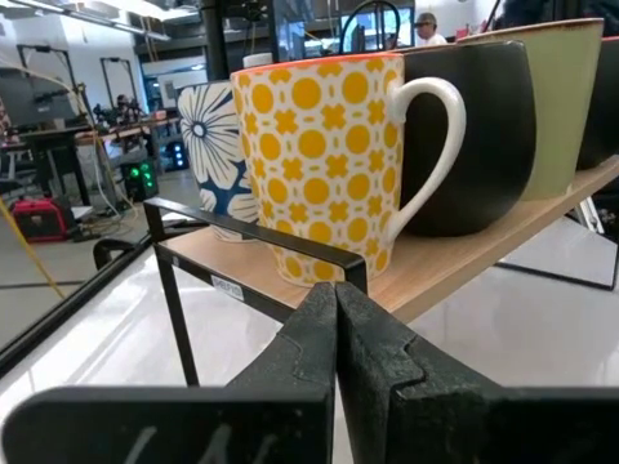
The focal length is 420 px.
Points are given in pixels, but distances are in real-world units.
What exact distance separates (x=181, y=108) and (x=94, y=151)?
13.001 feet

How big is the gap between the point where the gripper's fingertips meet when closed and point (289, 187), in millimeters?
94

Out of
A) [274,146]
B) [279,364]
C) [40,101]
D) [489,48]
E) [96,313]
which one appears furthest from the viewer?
[40,101]

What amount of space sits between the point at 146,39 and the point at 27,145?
71.24 inches

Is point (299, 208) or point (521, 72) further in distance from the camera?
point (521, 72)

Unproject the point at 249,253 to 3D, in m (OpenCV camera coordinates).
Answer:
(-0.040, 0.014, 0.278)

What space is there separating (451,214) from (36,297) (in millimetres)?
2935

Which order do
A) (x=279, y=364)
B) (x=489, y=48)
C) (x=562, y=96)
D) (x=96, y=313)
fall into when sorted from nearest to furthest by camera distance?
1. (x=279, y=364)
2. (x=489, y=48)
3. (x=562, y=96)
4. (x=96, y=313)

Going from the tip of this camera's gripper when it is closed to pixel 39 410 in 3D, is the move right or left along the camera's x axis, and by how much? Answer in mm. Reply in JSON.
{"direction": "left", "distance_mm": 29}

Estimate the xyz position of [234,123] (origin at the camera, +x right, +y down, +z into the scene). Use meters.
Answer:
(-0.047, -0.067, 0.257)

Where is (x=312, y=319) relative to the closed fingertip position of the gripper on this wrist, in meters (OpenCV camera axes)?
(-0.006, -0.003, -0.027)

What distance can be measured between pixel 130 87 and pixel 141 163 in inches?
32.95

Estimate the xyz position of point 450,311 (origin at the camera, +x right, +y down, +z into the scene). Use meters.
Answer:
(0.155, 0.087, 0.462)

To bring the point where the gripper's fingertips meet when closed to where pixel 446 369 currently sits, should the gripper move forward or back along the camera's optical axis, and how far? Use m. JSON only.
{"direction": "back", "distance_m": 0.047}

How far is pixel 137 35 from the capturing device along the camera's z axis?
4.588 metres

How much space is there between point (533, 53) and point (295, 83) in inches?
7.59

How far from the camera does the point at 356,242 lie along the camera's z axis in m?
0.202

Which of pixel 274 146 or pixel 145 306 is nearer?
pixel 274 146

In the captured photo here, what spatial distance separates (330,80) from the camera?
0.172 m

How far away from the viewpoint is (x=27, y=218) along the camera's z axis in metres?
3.483

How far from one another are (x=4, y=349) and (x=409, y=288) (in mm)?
459

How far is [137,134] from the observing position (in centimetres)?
446.2

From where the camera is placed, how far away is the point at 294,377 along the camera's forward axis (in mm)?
61

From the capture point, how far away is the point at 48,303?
2440mm

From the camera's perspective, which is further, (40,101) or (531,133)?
(40,101)

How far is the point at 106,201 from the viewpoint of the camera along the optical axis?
3.852m

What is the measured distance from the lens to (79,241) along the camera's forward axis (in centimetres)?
355.3
